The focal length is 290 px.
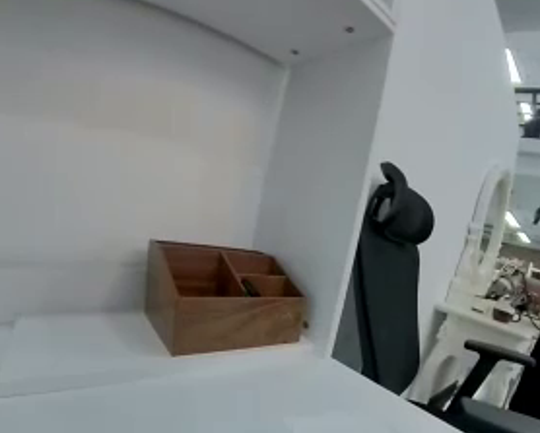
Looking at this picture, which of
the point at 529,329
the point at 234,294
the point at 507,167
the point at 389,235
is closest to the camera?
the point at 234,294

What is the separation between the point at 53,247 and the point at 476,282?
5.615ft

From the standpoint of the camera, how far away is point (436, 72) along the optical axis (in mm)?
946

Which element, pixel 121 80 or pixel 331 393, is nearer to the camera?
pixel 331 393

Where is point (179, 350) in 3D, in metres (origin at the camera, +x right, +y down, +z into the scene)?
(-0.109, 0.147, 0.312)

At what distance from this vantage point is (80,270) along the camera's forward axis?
410 millimetres

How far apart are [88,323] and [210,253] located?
0.203 m

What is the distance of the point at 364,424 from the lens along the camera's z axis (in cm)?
23.1

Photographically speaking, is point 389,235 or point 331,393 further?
point 389,235

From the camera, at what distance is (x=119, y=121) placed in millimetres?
443

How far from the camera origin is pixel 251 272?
473mm

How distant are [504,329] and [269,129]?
1158 millimetres

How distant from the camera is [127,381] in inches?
9.96

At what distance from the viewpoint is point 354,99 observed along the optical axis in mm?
449

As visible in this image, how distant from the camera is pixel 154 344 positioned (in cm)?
33.6

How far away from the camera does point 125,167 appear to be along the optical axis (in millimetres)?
450

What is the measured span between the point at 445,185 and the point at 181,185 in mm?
1002

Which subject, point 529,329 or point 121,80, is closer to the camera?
point 121,80

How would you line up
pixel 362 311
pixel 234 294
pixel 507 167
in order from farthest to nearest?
pixel 507 167
pixel 362 311
pixel 234 294

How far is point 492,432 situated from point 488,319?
932 mm

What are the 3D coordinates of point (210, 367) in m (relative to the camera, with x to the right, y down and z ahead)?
(-0.073, 0.166, 0.303)

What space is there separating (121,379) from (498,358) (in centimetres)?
99.3

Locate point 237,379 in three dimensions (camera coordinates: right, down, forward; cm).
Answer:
(-4.1, 17.6, 29.1)
